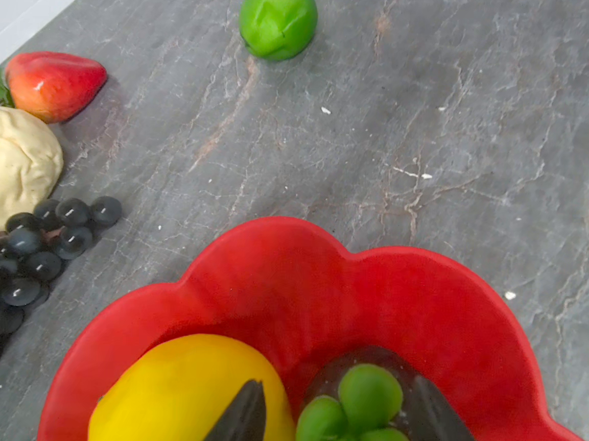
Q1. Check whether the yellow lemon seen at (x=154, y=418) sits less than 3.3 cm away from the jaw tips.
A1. No.

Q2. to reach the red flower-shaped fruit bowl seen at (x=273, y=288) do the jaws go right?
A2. No.

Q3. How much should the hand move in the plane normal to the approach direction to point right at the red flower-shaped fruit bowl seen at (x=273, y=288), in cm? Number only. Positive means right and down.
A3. [-3.5, 3.2]

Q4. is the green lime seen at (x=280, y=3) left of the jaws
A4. Yes.

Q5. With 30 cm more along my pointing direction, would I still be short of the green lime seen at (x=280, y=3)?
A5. No.

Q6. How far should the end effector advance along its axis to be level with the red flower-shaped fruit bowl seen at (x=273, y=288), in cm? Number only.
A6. 7.6

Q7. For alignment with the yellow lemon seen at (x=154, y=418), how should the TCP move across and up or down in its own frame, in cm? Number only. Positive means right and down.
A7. [-7.0, 3.9]

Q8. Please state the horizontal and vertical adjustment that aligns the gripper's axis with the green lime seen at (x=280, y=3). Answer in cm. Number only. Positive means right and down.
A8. [-4.4, -9.3]

